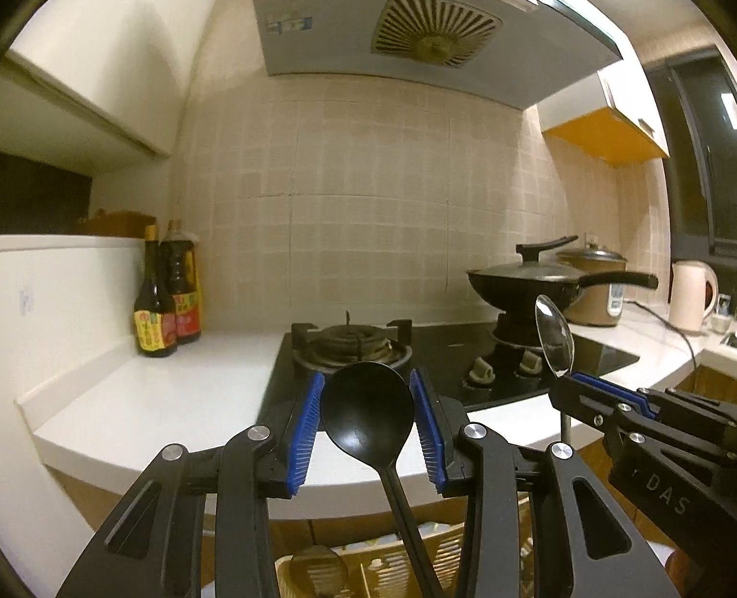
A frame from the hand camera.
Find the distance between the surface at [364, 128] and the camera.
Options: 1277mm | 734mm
734mm
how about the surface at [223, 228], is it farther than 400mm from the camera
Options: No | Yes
Yes
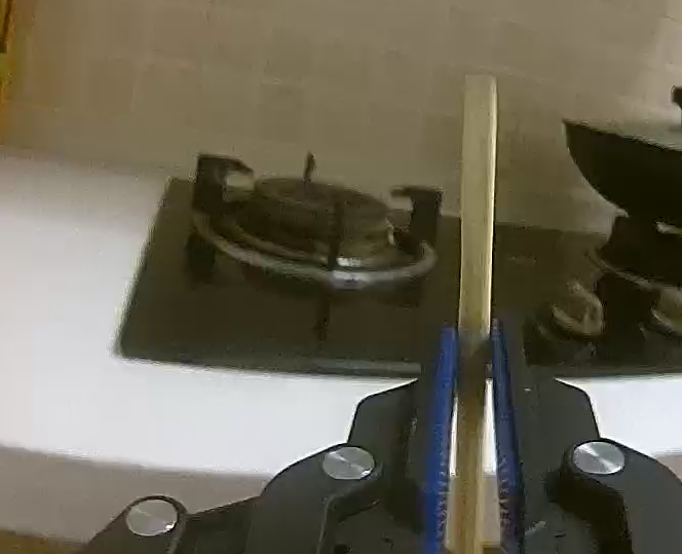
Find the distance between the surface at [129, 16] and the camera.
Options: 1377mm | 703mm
703mm
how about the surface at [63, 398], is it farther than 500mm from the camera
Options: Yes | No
No
